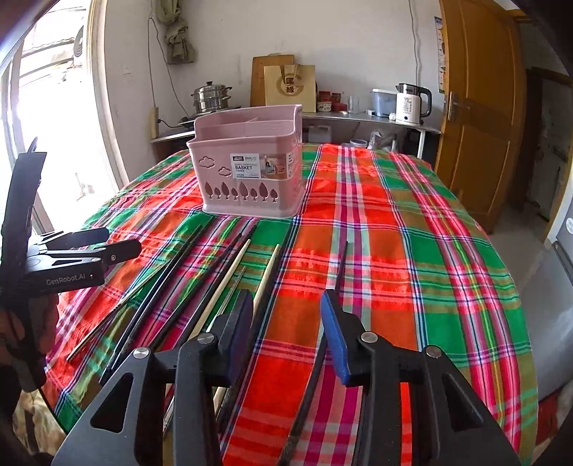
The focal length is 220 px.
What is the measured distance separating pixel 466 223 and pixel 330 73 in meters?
1.489

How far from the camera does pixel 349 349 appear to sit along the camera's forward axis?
72 mm

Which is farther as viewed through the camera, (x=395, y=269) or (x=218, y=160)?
(x=218, y=160)

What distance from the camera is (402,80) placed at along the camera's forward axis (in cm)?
108.9

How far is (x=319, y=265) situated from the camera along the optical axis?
0.724ft

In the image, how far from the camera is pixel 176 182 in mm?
430

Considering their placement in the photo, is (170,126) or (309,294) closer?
(309,294)

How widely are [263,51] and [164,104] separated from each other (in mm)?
837

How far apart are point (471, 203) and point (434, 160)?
48.6 centimetres

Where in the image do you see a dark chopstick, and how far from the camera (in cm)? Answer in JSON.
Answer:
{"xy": [340, 265], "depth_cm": 21.6}

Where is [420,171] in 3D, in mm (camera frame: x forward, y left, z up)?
(426, -316, 162)

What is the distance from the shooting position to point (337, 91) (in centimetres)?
127.2

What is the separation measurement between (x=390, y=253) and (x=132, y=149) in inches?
61.80

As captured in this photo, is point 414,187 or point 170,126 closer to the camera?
point 414,187

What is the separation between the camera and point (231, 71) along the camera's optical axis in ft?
4.226

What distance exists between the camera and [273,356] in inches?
5.91

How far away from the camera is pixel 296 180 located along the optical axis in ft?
0.966

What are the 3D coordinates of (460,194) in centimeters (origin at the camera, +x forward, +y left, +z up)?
(111.6, -118.8, 31.0)
